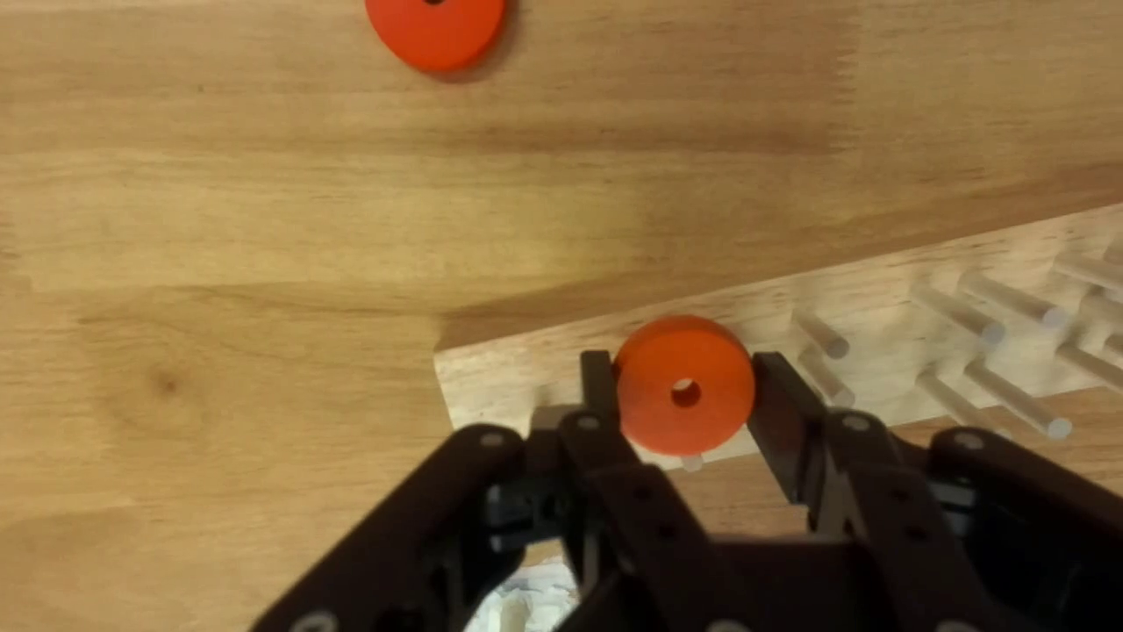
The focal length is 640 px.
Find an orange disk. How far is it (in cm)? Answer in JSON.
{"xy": [684, 365], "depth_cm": 15.7}
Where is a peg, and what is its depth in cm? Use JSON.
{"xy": [957, 312], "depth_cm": 17.5}
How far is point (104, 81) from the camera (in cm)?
17.6
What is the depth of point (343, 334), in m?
0.20
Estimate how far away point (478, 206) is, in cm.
18.6
